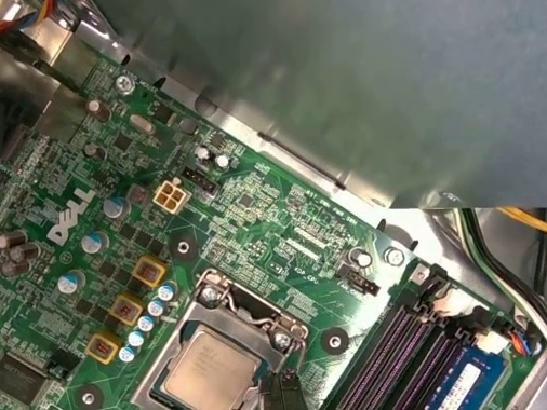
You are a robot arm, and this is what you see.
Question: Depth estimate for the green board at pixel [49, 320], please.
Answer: 0.171 m

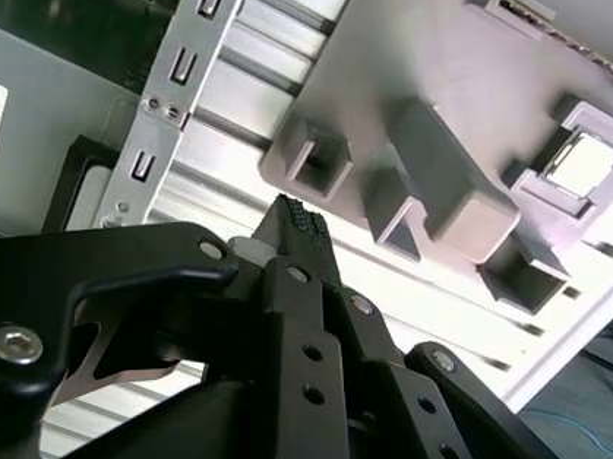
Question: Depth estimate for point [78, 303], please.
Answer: 0.084 m

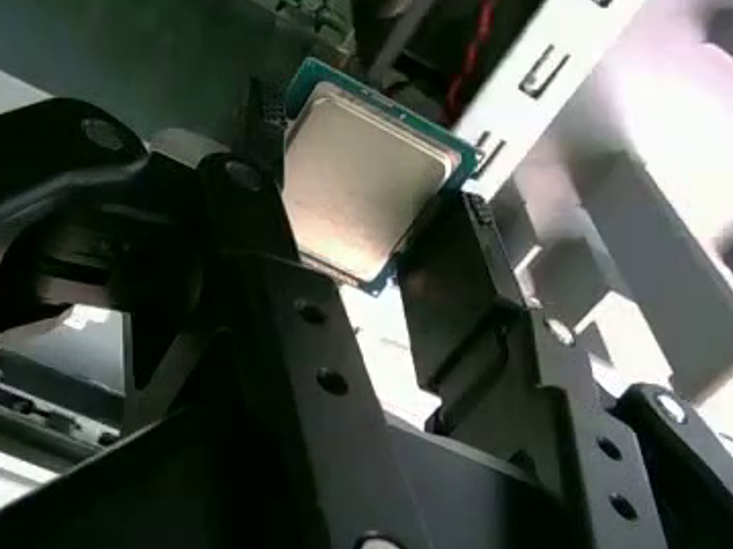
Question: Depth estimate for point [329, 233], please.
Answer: 0.154 m

